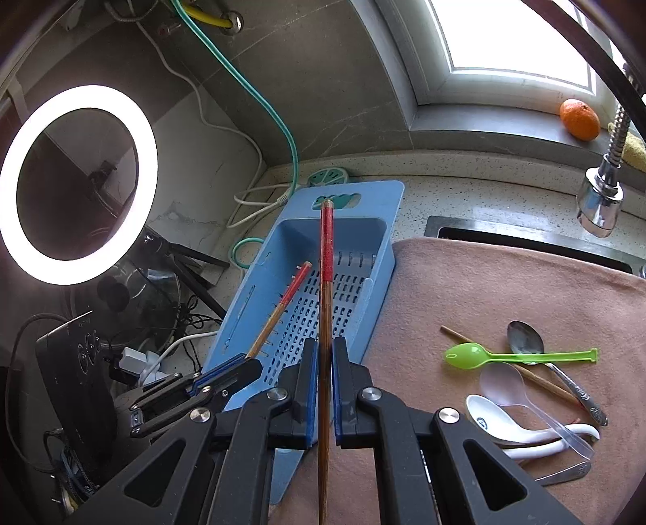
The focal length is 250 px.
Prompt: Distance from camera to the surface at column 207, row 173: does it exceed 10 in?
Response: Yes

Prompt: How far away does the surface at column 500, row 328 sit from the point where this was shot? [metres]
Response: Around 0.196 m

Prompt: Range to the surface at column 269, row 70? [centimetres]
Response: Around 30.3 cm

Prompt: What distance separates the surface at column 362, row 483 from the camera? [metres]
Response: Around 0.178 m

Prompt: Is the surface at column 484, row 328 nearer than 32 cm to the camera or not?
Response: Yes

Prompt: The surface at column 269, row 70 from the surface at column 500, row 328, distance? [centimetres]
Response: Around 49.4 cm

